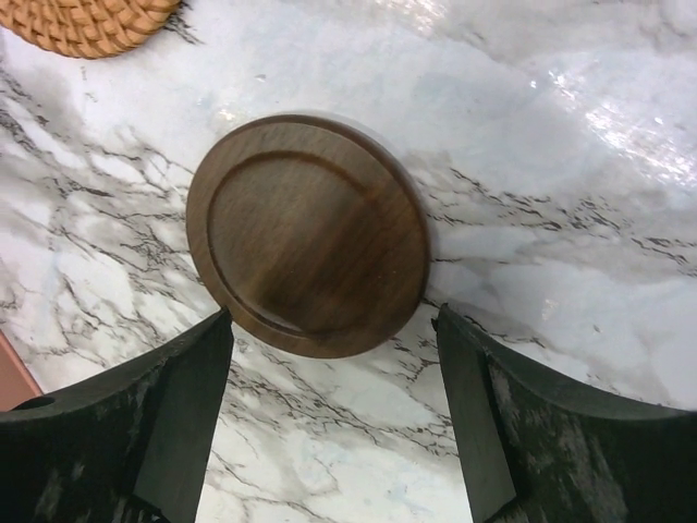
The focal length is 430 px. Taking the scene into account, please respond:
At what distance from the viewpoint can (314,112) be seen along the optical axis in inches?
5.22

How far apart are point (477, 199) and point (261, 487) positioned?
7.45 inches

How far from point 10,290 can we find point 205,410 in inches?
6.47

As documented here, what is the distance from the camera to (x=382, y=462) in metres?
0.19

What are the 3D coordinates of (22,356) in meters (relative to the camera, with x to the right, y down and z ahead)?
(-0.185, 0.052, 0.238)

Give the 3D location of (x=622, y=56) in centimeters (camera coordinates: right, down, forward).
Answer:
(6.7, -5.2, 10.5)

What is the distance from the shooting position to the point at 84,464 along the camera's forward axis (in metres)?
0.07

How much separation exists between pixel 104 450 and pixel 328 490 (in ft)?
0.54

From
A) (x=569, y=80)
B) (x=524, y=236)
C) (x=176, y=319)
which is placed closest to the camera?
(x=569, y=80)

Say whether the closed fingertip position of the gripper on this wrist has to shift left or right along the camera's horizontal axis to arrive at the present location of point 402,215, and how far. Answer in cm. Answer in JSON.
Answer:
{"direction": "right", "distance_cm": 2.2}

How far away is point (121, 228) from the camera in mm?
176

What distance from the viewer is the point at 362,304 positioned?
150 millimetres

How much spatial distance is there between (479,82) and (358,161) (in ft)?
0.13

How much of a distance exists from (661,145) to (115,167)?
0.590 feet

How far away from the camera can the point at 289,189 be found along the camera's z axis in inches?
5.57

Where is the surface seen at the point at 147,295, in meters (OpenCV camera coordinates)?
(-0.090, 0.014, 0.188)

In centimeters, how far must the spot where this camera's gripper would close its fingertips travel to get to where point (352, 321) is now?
0.9

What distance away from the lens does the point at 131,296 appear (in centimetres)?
19.2

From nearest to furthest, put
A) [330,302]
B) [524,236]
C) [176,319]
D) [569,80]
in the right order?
[569,80] < [524,236] < [330,302] < [176,319]

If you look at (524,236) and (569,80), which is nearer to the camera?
(569,80)

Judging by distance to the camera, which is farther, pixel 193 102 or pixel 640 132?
pixel 193 102

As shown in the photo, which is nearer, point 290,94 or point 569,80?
point 569,80

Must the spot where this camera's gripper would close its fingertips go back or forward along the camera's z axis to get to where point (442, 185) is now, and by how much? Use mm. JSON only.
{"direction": "back", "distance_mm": 18}

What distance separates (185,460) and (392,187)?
94mm

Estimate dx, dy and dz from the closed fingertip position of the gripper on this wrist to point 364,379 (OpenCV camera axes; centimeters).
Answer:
(1.1, 2.7, 2.4)

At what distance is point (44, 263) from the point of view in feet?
0.65

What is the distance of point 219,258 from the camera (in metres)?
0.16
